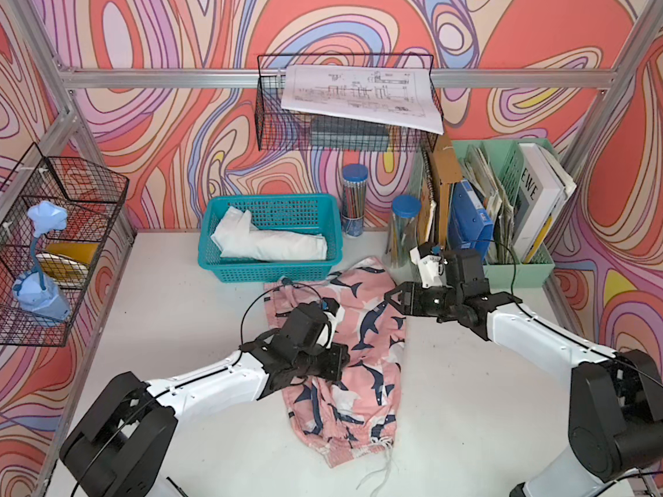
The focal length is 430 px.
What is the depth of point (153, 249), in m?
1.248
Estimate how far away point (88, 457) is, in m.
0.450
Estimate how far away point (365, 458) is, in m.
0.827
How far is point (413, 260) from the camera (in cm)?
85.7
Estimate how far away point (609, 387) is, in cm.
46.6
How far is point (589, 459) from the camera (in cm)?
48.9
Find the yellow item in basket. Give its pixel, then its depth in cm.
(69, 263), 71.8 cm
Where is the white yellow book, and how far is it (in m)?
(546, 185), 0.944 m
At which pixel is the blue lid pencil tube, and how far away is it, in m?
(355, 187), 1.093 m
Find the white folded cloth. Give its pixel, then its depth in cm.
(235, 235), 111.7 cm
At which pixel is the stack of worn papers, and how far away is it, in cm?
(503, 245), 102.0 cm
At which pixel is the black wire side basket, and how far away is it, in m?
(37, 262), 0.715 m
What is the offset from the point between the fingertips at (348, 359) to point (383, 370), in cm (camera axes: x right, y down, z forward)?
7.7, 3.2, 4.1
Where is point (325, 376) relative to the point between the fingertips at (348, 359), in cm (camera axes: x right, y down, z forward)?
-5.0, 1.1, -9.2
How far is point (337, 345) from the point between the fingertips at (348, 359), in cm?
10.5
